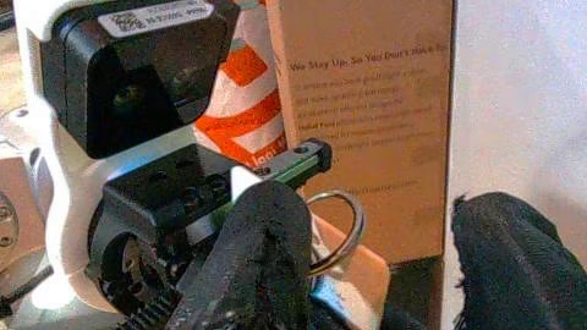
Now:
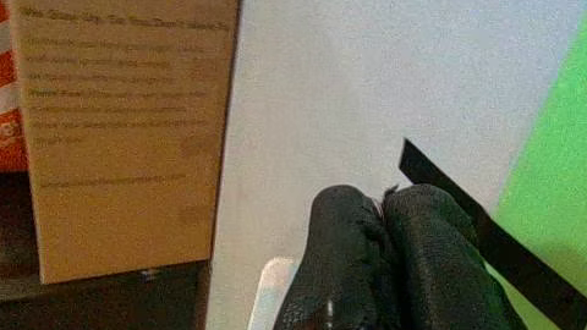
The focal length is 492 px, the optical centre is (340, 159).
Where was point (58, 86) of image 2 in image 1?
[317, 119]
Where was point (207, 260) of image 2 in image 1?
[440, 256]
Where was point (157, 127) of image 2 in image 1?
[392, 143]
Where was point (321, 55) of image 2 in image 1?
[543, 62]
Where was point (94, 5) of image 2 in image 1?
[339, 51]
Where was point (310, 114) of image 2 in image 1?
[537, 116]
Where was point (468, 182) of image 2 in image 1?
out of view
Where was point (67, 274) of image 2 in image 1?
hidden
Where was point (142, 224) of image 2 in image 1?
[385, 226]
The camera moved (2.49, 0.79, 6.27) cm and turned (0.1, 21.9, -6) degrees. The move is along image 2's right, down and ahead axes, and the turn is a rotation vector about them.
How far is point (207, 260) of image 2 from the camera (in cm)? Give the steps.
Match in image 1: (440, 256)
Lens distortion: small
With the camera's turn undone = (440, 256) rotated by (-0.1, -21.9, 6) degrees = (239, 257)
Parallax in x = 239 - 207 = 32 px
Pixels from centre = 239 - 340 = -101 px
Depth = (focal length × move right - pixels from centre × move ahead) / parallax = (492 × 2.49 - (-101) × 6.27) / 32 = (1225.08 - (-633.27)) / 32 = 1858.35 / 32 = 58.1 cm
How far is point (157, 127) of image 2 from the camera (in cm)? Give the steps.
Match in image 1: (392, 143)
Lens distortion: small
With the camera's turn undone = (392, 143) rotated by (-0.1, -21.9, 6) degrees = (202, 139)
Parallax in x = 202 - 157 = 45 px
Pixels from centre = 202 - 340 = -138 px
Depth = (focal length × move right - pixels from centre × move ahead) / parallax = (492 × 2.49 - (-138) × 6.27) / 45 = (1225.08 - (-865.26)) / 45 = 2090.34 / 45 = 46.5 cm
